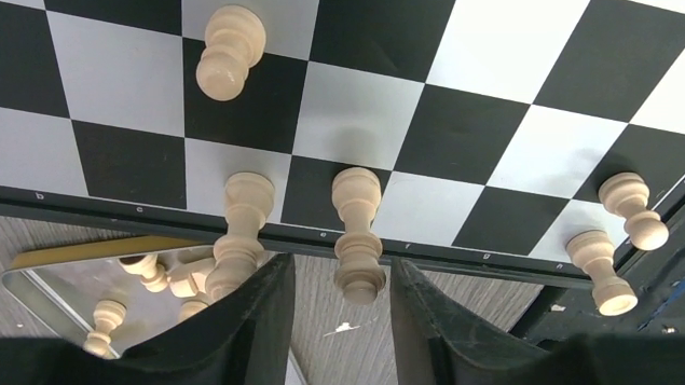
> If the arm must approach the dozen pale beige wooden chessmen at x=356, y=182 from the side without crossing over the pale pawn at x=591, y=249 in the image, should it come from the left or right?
left
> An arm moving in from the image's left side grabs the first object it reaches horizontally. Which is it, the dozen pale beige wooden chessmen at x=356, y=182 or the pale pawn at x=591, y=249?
the dozen pale beige wooden chessmen
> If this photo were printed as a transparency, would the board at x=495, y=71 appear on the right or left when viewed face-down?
left
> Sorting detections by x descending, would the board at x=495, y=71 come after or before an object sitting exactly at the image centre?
before
